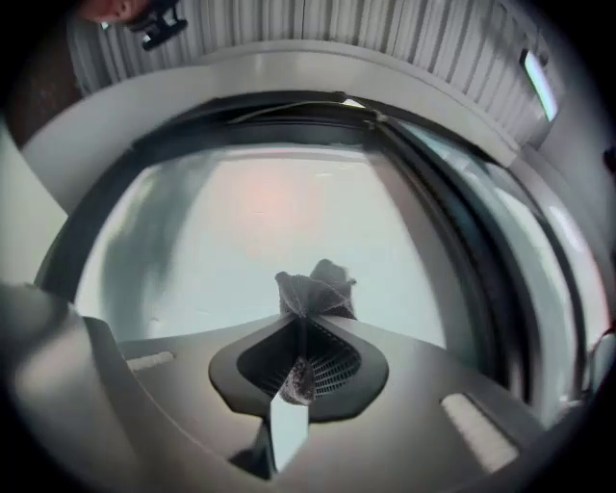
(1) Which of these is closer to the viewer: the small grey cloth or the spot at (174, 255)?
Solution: The small grey cloth.
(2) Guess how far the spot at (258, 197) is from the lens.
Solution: 24.8 cm.
